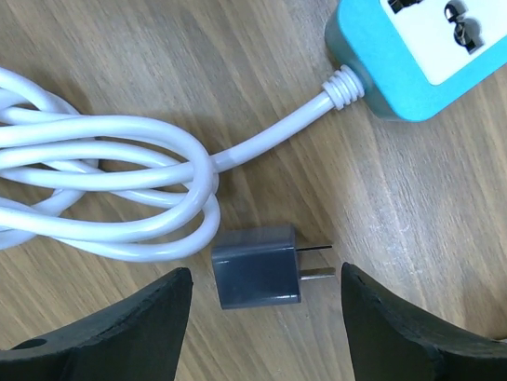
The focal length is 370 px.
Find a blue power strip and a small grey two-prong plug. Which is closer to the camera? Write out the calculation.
Blue power strip: pixel (425, 47), depth ~ 11.4 cm
Small grey two-prong plug: pixel (258, 265), depth ~ 14.5 cm
Compare the depths: 11.4 < 14.5
Closer: blue power strip
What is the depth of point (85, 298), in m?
0.18
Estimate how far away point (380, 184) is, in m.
0.16
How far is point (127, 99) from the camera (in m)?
0.15
